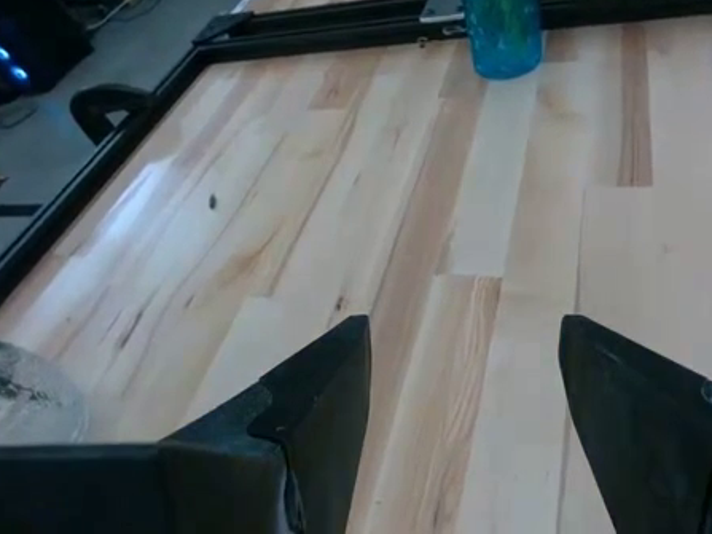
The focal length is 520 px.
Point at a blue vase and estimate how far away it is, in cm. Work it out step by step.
Position in the image: (492, 5)
Edges: (465, 20), (538, 18)
Size in the image = sqrt((538 - 465)**2 + (20 - 18)**2) = 73 px
Actual size ~ 6.1 cm
Distance = focal length * actual size / size in the image = 520 * 6.1 / 73 = 43.5 cm
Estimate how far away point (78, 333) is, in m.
0.38
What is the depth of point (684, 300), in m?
0.28
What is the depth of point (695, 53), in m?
0.42
